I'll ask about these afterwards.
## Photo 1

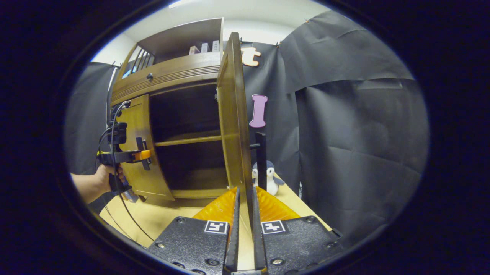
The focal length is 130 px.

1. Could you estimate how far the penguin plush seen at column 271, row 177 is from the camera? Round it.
approx. 0.50 m
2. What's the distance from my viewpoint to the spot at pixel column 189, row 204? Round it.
approx. 0.48 m
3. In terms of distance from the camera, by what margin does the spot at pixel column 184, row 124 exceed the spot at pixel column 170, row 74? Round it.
approx. 0.32 m
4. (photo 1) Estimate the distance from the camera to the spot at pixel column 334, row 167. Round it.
approx. 0.54 m
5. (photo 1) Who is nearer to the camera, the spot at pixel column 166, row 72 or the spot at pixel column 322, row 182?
the spot at pixel column 166, row 72
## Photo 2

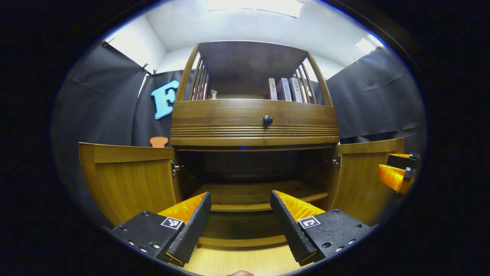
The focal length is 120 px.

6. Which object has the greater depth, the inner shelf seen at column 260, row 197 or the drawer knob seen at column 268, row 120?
the inner shelf
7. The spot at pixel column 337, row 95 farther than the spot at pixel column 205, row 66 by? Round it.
approx. 0.25 m
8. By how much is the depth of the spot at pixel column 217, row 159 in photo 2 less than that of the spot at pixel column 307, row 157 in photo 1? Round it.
0.25 m
